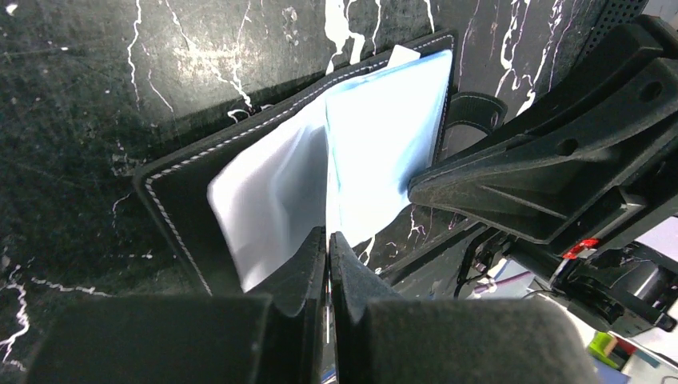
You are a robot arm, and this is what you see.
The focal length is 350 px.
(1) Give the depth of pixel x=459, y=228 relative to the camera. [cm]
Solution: I'd say 31.6 centimeters.
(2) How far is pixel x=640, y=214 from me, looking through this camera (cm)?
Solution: 15.3 centimeters from the camera.
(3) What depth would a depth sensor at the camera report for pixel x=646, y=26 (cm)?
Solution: 14.2 centimeters from the camera.
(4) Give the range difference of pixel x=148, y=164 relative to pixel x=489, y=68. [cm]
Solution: That's about -9.8 centimeters.
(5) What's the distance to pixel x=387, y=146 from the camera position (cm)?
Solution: It's roughly 17.5 centimeters from the lens.
